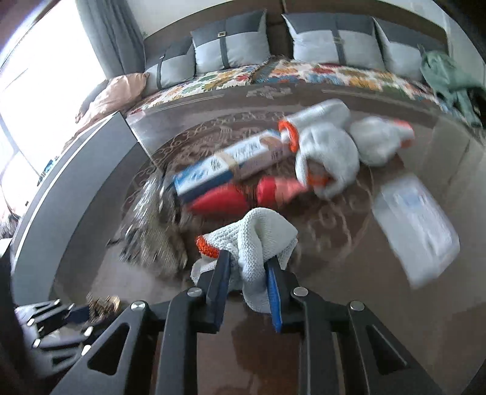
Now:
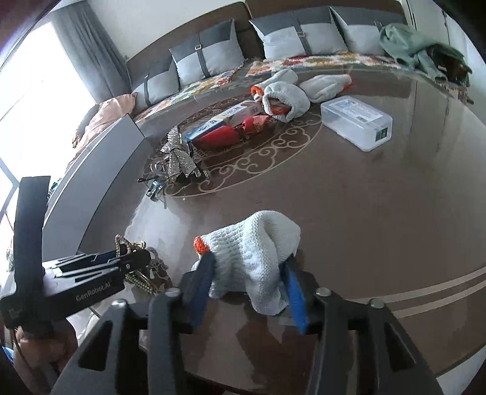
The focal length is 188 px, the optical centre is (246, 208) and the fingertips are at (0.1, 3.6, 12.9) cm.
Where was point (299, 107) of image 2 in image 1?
[346, 177]
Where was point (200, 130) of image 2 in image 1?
[195, 178]
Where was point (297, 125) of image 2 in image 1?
[337, 204]
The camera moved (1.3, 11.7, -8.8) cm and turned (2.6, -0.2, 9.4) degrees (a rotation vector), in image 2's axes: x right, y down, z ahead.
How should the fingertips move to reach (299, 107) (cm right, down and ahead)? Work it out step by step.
In image 1: (346, 177)
Lens distortion: too large to triangulate
Depth by eye ≈ 24.0 cm
Right of the camera ≈ 7.8 cm
Down from the camera ≈ -15.0 cm
From the fingertips = (right, down, depth) − fingertips = (7.8, -15.0, 24.0) − (0.1, 3.6, 12.9) = (7.7, -18.6, 11.1) cm
Between the fingers? no
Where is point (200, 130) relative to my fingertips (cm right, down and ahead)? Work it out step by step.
In image 1: (195, 178)
Lens distortion: too large to triangulate
Depth by eye ≈ 27.9 cm
Right of the camera ≈ -7.3 cm
Down from the camera ≈ -12.7 cm
From the fingertips = (right, down, depth) − fingertips = (-7.3, -12.7, 27.9) − (0.1, 3.6, 12.9) = (-7.4, -16.3, 15.0) cm
Between the fingers? no
